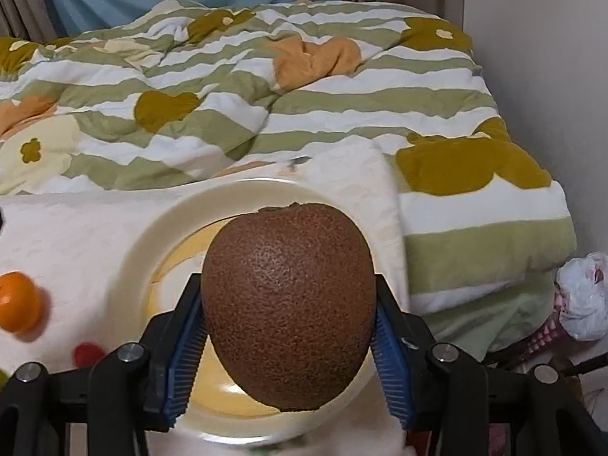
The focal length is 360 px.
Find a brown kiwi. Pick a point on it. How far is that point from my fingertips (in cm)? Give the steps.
Where the fingertips would meet: at (288, 292), depth ≈ 12.9 cm
Brown kiwi: at (289, 278), depth ≈ 8.8 cm
Ahead = object depth − fingertip depth = 8.8 − 12.9 = -4.1 cm
Right of the fingertips ≈ 0.0 cm
Down from the fingertips ≈ -1.6 cm
Total distance = √(ahead² + right² + down²) = √((-4.1)² + 0.0² + (-1.6)²) = 4.4 cm
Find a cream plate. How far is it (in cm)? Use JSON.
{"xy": [159, 264], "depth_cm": 27.3}
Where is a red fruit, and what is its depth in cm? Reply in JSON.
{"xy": [88, 354], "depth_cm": 21.3}
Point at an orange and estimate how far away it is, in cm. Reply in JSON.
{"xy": [14, 299], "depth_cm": 22.8}
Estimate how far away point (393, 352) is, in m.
0.078
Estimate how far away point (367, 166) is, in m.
0.315
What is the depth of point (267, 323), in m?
0.085
